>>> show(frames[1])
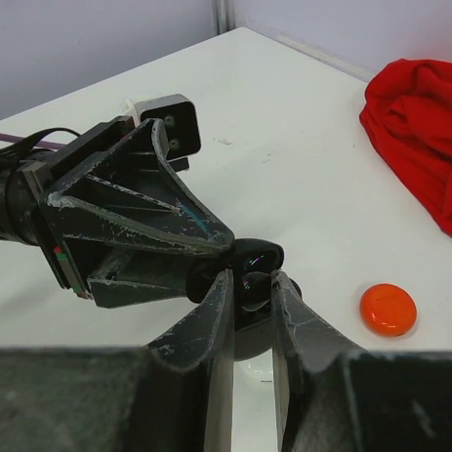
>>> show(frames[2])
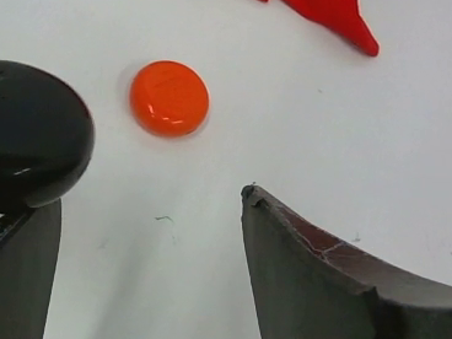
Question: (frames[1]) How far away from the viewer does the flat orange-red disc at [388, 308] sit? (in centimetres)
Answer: The distance between the camera and the flat orange-red disc at [388, 308] comes out to 32.9 centimetres.

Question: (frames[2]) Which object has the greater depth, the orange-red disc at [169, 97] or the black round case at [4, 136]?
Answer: Measured from the camera, the farther of the orange-red disc at [169, 97] and the black round case at [4, 136] is the orange-red disc.

